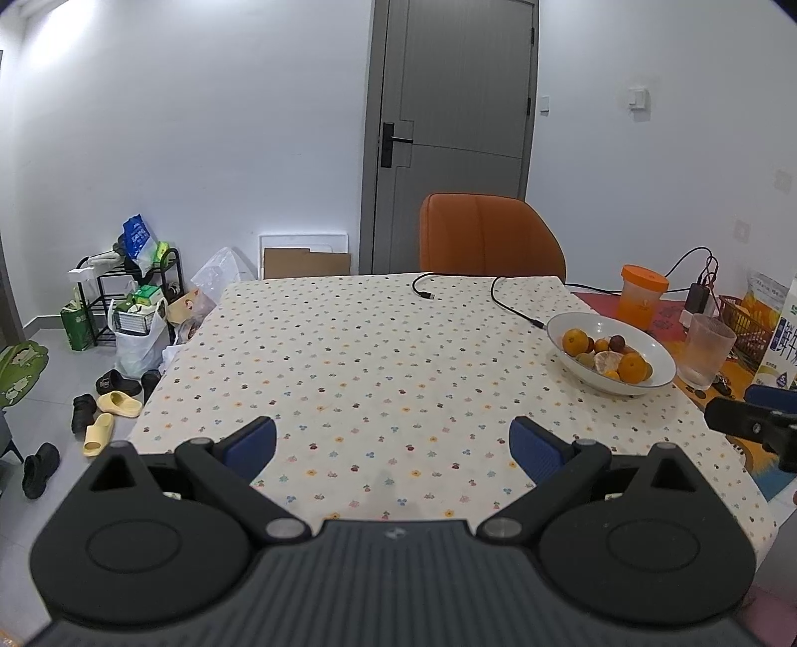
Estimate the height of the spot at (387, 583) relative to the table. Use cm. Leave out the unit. 19.0
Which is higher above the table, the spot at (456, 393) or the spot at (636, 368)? spot at (636, 368)
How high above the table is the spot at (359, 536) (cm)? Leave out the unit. 18.7
